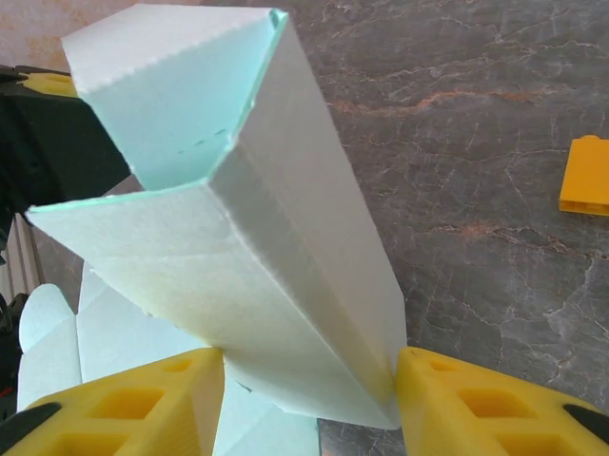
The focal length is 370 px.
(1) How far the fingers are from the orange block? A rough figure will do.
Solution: 8 inches
